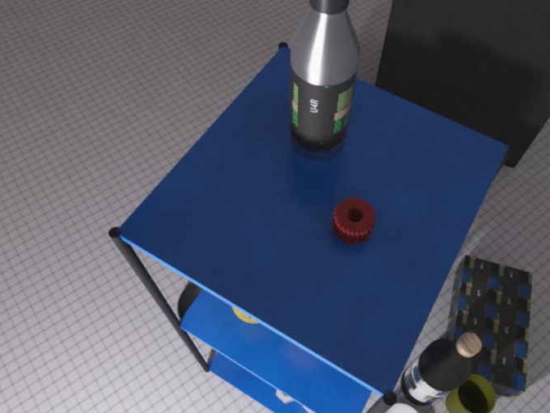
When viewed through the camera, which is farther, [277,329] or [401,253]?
[401,253]

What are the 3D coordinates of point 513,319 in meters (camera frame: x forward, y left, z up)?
(0.905, -0.456, -0.215)

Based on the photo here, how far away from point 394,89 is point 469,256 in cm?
42.8

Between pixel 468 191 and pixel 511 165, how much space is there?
2.613ft

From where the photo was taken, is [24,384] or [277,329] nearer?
[277,329]

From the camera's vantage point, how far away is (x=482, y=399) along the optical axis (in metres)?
0.843

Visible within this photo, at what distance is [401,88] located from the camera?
1.124 meters

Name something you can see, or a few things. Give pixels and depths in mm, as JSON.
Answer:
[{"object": "cup", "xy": [472, 397], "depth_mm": 877}, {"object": "gear", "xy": [355, 214], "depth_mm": 440}, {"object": "bottle", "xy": [439, 369], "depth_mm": 726}, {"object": "box", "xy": [494, 319], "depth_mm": 906}]

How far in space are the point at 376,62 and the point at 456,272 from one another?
2.112 ft

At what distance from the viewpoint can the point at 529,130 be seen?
104.7 centimetres

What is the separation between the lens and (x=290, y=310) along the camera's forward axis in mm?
411

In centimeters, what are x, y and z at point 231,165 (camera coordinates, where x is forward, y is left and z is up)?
(48.7, 4.3, 4.1)

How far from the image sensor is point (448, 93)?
3.510 feet

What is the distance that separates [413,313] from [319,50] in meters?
0.228

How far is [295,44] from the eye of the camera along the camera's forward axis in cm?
38.7

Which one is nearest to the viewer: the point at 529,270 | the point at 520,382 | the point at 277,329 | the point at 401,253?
the point at 277,329

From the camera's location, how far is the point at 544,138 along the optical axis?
120.4cm

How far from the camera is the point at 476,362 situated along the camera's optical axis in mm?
867
